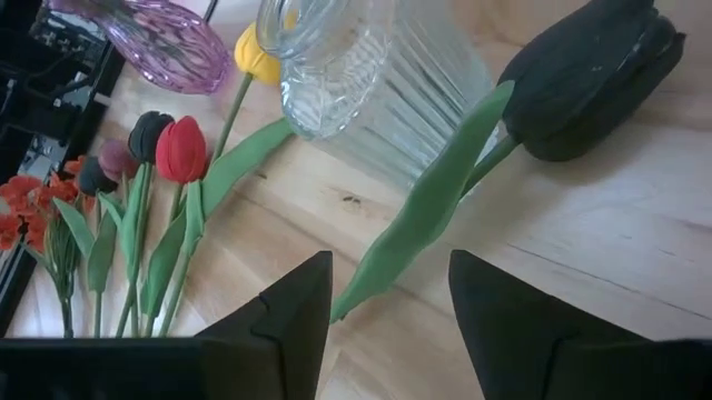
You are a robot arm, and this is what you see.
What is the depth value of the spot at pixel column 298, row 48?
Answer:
Approximately 0.089m.
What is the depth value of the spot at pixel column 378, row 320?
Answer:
Approximately 0.141m.
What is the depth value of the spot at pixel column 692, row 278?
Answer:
Approximately 0.089m.
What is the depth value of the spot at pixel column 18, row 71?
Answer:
Approximately 0.467m.
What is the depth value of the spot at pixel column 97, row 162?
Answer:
Approximately 0.374m.
